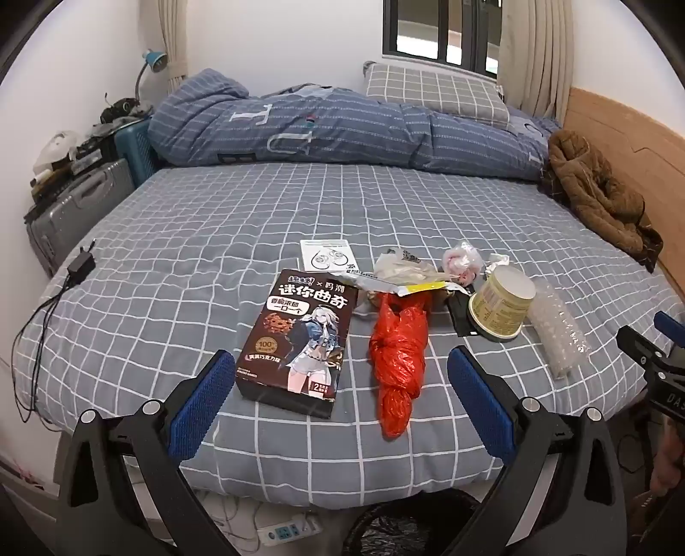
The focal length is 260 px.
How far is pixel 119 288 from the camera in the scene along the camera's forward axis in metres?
0.334

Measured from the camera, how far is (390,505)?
19.7 cm

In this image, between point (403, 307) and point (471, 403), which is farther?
point (403, 307)

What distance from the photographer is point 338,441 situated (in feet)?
0.694

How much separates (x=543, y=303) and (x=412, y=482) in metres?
0.290

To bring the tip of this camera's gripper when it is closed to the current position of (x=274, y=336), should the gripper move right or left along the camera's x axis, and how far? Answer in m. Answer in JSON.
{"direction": "left", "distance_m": 0.060}

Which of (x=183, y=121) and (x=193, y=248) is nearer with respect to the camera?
(x=193, y=248)

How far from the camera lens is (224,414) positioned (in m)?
0.218

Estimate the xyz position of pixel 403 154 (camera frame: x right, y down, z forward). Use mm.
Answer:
(210, -418, 782)

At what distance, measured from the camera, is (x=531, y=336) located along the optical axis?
292 millimetres

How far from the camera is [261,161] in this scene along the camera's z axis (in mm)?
836

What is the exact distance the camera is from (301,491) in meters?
0.190

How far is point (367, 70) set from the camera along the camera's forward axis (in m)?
0.926

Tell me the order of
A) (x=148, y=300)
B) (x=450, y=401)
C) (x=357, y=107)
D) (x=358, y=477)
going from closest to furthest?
(x=358, y=477)
(x=450, y=401)
(x=148, y=300)
(x=357, y=107)

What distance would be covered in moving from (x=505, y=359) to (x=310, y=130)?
0.807 meters

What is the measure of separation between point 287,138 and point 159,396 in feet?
2.639

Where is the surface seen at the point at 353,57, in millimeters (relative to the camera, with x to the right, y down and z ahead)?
(66, -1062, 913)

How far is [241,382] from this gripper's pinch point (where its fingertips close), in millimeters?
127

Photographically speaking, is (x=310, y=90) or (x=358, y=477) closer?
(x=358, y=477)

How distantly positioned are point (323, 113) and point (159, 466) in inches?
35.37

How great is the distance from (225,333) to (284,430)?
0.146 meters

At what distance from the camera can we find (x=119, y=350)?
24.6cm

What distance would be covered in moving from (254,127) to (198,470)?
3.003 ft

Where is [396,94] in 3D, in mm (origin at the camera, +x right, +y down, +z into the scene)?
(221, -734, 830)

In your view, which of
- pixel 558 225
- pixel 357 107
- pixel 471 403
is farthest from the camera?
pixel 357 107

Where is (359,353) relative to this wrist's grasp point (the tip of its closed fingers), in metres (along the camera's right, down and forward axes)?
(0.023, 0.046, 0.158)

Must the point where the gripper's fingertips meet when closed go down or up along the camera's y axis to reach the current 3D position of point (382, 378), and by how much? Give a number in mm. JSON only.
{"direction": "down", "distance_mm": 51}
